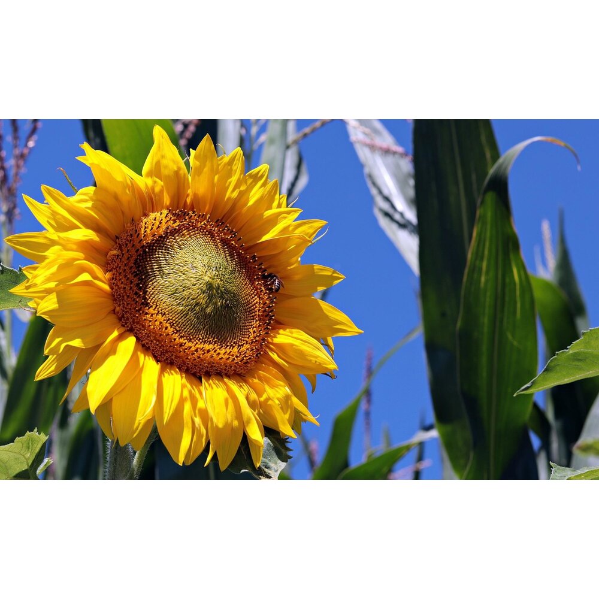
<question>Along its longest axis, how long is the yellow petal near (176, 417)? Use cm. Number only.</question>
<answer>5.9</answer>
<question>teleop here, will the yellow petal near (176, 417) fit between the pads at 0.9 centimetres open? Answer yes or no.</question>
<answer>No</answer>
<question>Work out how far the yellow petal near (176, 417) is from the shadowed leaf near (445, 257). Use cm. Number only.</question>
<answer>48.8</answer>
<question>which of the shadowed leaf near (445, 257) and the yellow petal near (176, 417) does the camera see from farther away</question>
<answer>shadowed leaf</answer>
